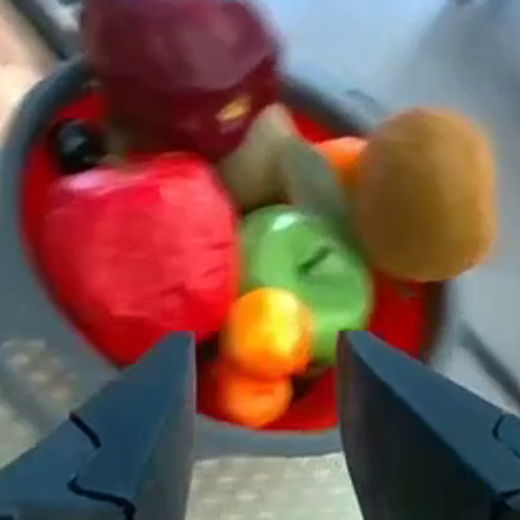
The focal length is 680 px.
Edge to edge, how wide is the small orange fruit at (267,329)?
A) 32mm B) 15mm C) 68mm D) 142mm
A)
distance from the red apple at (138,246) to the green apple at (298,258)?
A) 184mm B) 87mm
B)
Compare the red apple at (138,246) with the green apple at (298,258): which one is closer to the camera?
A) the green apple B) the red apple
B)
